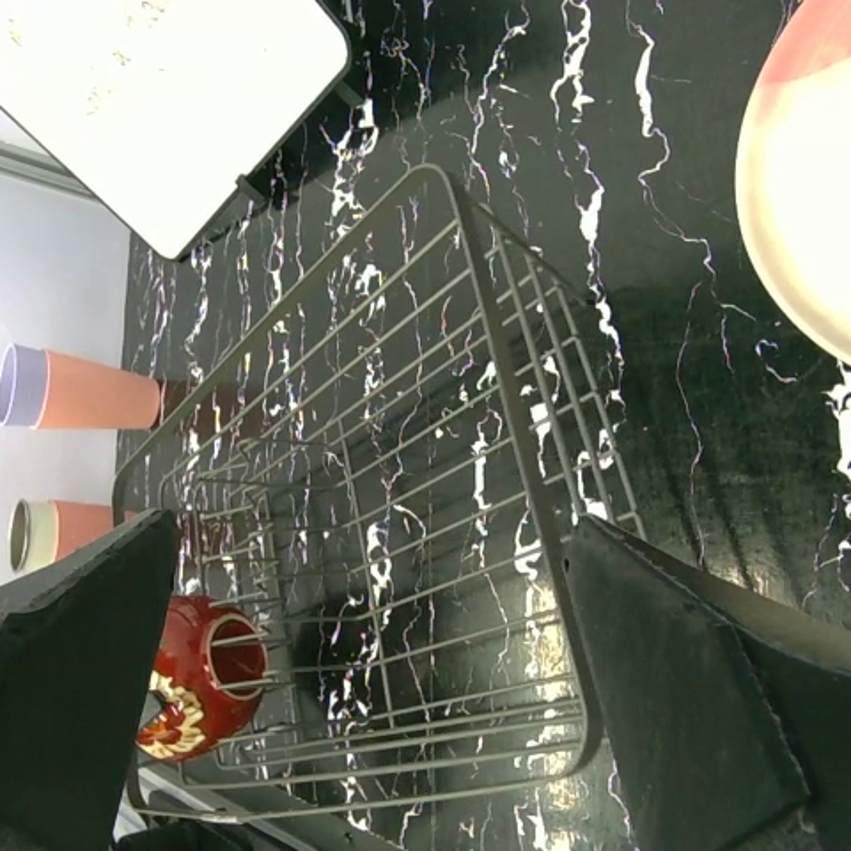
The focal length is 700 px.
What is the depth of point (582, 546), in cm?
13.6
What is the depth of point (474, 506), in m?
0.41
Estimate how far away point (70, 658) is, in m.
0.10
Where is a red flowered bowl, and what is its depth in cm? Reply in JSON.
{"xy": [210, 665], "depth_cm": 45.0}
